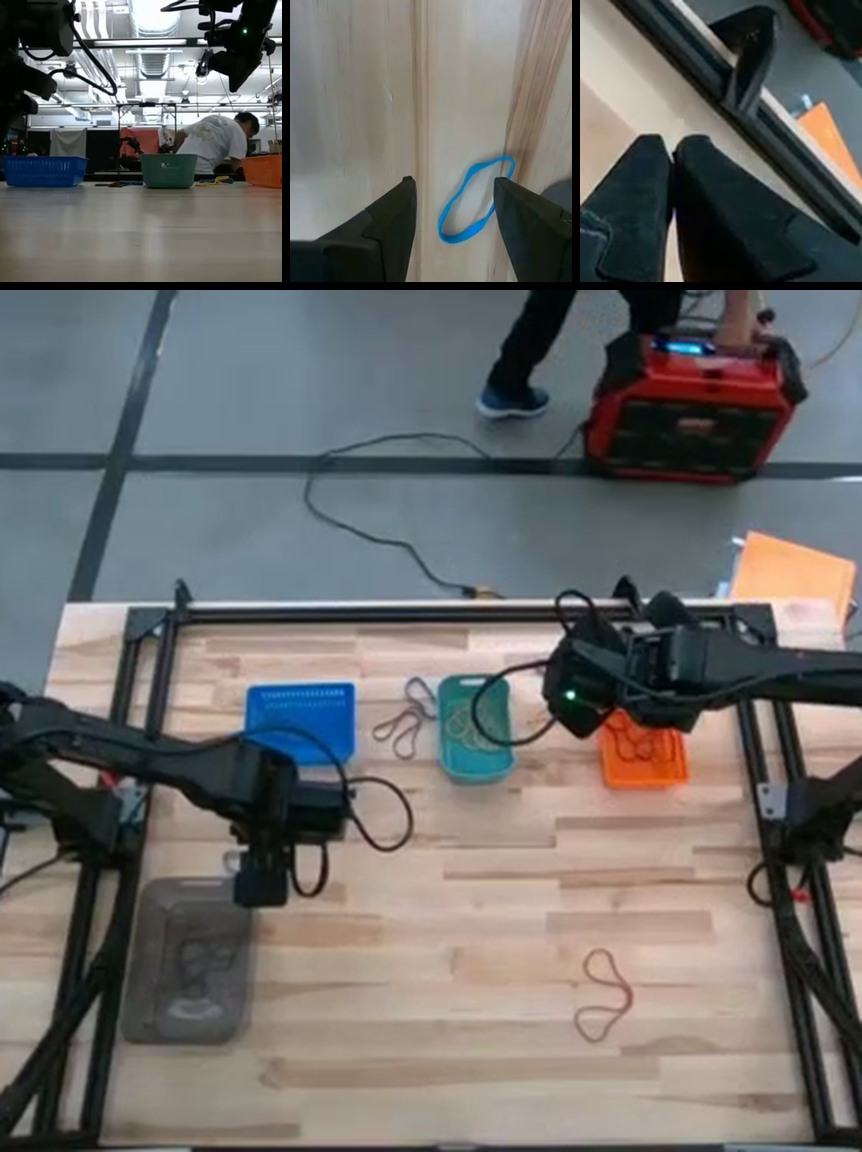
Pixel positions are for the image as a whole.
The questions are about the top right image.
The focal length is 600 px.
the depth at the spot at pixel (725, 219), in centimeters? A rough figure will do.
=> 8 centimeters
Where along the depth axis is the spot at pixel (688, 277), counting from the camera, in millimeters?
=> 95 millimeters
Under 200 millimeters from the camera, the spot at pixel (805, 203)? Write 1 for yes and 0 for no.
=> 0
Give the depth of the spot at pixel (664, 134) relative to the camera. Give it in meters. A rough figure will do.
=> 0.36 meters
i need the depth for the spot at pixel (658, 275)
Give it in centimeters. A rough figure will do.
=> 6 centimeters
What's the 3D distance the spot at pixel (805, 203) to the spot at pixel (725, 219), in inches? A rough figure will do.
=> 14 inches
